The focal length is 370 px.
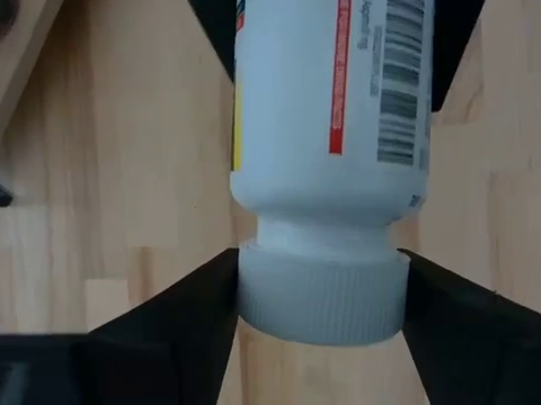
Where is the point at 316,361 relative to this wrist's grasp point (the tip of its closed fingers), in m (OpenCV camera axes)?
(0.019, 0.101, 0.166)

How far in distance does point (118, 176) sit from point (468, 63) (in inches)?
10.87

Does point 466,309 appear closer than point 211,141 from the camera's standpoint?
Yes

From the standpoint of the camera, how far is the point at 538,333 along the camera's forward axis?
2.28 inches

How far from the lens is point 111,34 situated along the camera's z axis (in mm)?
299

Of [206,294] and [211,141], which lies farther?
[211,141]

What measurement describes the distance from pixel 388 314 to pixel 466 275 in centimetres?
20.1

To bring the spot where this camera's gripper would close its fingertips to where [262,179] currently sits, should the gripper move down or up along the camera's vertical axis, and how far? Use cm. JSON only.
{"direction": "up", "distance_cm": 2.5}

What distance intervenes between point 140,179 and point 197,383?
0.829 ft

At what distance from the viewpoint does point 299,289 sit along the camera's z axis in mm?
80

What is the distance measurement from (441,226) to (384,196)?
0.201 metres

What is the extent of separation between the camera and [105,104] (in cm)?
30.3

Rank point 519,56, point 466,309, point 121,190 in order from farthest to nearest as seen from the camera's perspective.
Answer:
point 121,190, point 519,56, point 466,309

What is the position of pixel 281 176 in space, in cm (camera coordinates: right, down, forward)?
(0.2, -0.6, 7.7)

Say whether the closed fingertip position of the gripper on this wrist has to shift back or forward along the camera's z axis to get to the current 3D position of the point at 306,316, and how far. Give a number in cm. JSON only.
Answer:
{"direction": "back", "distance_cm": 2.9}

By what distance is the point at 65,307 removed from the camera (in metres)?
0.319

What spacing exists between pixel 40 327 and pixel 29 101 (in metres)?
0.196

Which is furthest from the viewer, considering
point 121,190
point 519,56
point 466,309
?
point 121,190

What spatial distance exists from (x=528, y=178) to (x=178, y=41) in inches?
10.79

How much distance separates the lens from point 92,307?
12.34 inches

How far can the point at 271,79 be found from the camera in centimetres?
7.9

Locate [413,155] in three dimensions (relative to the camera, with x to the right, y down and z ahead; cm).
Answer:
(3.1, -1.0, 7.8)

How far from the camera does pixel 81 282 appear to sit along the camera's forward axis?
0.315 meters

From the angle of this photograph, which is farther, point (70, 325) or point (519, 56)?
point (70, 325)

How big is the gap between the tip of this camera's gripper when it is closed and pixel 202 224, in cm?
19.3

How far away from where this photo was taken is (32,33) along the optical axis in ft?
0.866

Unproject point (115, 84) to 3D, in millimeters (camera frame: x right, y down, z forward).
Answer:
(-125, -95, 300)
